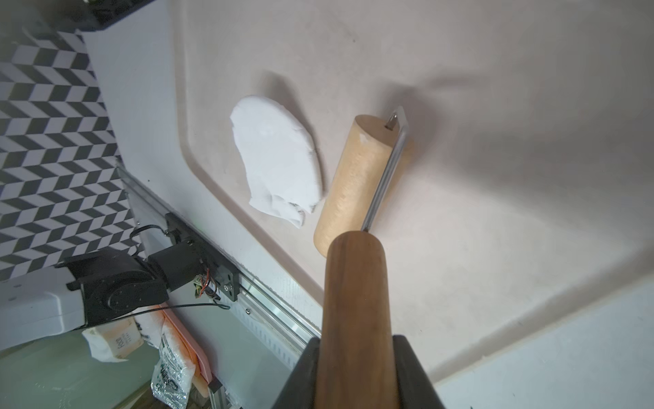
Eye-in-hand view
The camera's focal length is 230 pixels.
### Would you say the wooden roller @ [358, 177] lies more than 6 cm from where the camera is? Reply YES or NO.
YES

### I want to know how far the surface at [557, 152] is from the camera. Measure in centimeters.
11.3 cm.

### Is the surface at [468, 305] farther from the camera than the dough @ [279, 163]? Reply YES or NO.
NO

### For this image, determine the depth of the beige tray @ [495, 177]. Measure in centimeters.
The depth is 12.9 cm.

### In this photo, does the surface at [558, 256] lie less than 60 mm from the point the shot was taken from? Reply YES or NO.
NO

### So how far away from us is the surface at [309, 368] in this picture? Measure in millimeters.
Roughly 73 mm from the viewpoint.

